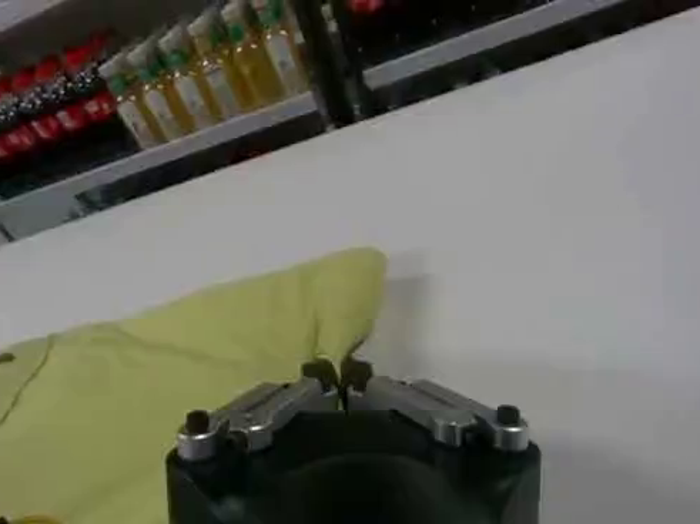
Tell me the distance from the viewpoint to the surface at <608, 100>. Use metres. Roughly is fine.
Roughly 0.37 metres.
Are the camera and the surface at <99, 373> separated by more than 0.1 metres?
yes
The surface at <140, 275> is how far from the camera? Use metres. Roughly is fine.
It's 0.39 metres away.
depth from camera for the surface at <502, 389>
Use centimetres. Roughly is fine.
I'd say 20 centimetres.
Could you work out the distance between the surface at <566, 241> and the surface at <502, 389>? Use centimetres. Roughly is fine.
10 centimetres or so.
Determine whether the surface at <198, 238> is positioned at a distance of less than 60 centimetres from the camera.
yes
